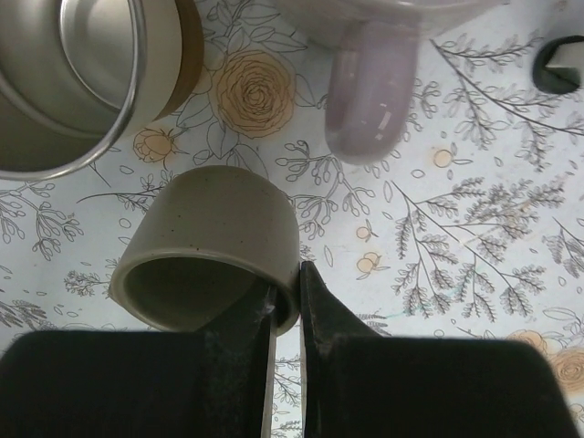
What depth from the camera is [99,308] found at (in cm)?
21.6

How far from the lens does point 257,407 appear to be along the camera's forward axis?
6.4 cm

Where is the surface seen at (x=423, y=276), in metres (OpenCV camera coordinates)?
(0.074, 0.030, 0.201)

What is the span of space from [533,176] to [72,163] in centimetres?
19.8

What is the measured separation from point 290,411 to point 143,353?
0.247 metres

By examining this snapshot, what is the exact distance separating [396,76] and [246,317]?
71 mm

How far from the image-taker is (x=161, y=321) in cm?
14.0

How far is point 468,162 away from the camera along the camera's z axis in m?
0.175

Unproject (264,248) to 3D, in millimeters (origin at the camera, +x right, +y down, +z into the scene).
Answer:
(-9, 8, 112)

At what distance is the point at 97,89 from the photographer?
16.3 centimetres

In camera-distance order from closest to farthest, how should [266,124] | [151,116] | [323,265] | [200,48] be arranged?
[151,116]
[200,48]
[266,124]
[323,265]

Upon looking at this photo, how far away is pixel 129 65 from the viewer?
0.524 feet

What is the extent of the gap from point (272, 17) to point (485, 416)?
0.532ft

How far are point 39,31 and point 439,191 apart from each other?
19.3 cm

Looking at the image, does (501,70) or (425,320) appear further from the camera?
(425,320)

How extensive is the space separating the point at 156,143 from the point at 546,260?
218 mm

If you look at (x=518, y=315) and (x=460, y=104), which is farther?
(x=518, y=315)

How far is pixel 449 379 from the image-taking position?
0.031 metres

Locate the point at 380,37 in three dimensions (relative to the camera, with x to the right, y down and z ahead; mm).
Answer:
(21, -45, 86)

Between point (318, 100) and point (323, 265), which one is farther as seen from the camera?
point (323, 265)

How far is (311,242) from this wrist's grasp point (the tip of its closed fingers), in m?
0.047

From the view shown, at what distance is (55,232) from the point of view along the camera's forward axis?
19.5cm

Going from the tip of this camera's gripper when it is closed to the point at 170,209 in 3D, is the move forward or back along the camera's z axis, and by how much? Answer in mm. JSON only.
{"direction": "back", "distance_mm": 34}

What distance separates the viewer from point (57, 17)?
14.9 cm

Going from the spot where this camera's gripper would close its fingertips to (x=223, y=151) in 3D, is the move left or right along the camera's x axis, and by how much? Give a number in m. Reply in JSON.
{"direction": "left", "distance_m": 0.031}

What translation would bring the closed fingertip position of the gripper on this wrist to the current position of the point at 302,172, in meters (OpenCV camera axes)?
(0.008, -0.045, 0.029)

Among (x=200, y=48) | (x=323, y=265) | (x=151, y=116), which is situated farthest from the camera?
(x=323, y=265)
